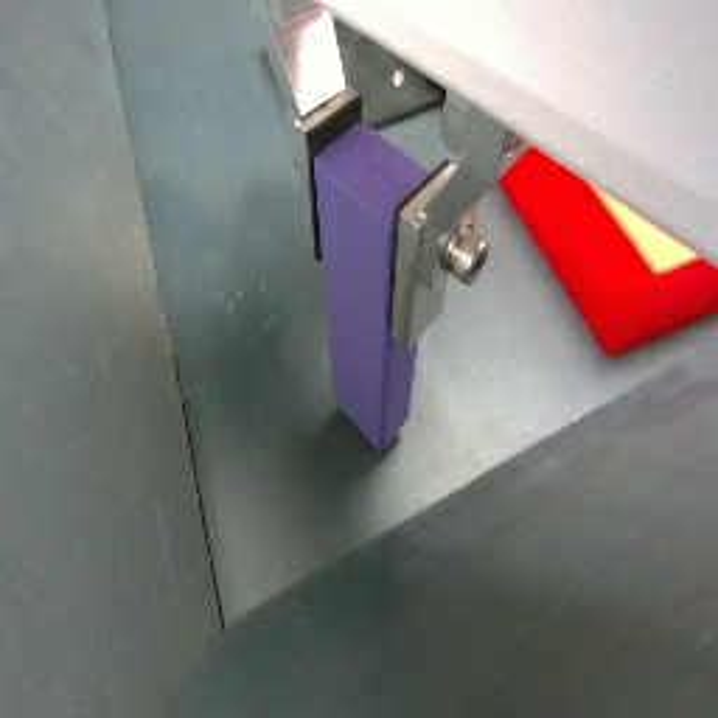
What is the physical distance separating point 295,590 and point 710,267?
21.8 centimetres

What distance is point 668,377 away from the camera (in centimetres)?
20.8

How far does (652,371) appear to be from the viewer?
22.4cm

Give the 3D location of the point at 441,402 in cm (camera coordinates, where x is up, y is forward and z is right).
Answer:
(-1.6, 22.0, 4.6)

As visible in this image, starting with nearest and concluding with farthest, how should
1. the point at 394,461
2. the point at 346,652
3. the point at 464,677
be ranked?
the point at 464,677 → the point at 346,652 → the point at 394,461

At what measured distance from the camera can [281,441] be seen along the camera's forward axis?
0.213m

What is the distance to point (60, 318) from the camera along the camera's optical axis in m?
0.188

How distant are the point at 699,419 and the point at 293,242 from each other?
212 millimetres

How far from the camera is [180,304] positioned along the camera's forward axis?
25.2 centimetres

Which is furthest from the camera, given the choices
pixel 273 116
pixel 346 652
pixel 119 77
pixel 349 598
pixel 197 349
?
pixel 119 77

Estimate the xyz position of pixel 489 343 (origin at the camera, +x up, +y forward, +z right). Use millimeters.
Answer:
(6, 235, 74)

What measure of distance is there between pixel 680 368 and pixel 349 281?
17.4cm

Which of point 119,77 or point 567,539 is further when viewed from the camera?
point 119,77

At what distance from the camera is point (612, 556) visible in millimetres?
125

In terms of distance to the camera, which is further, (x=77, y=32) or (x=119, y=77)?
(x=119, y=77)

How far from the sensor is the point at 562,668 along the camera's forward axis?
0.101 meters

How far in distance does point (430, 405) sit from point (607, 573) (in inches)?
4.23

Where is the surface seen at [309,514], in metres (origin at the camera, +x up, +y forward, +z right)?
(-0.053, 0.197, -0.018)

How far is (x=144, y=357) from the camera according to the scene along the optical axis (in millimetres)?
208

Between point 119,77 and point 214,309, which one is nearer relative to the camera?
point 214,309

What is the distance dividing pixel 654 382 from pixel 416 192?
0.538 feet

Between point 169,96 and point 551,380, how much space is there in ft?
1.054

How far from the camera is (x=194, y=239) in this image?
27.4cm
